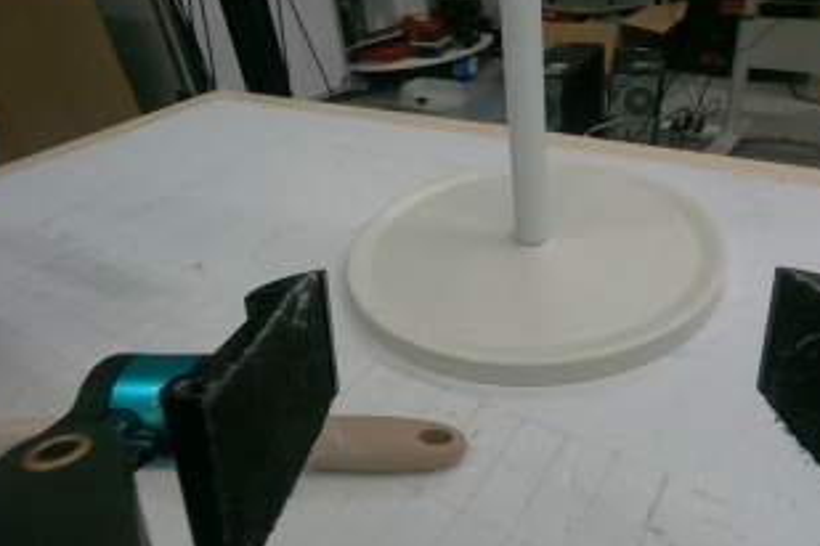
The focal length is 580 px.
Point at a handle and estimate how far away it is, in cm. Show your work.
Location: (364, 443)
Edge pixels: (387, 417), (387, 470)
Apparent span = 470 − 417 = 53 px
Physical span ≈ 1.9 cm
Depth = focal length × physical span / apparent span = 580 × 1.9 / 53 = 20.8 cm
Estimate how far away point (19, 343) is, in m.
0.300
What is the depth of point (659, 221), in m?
0.330
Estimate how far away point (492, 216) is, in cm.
35.3
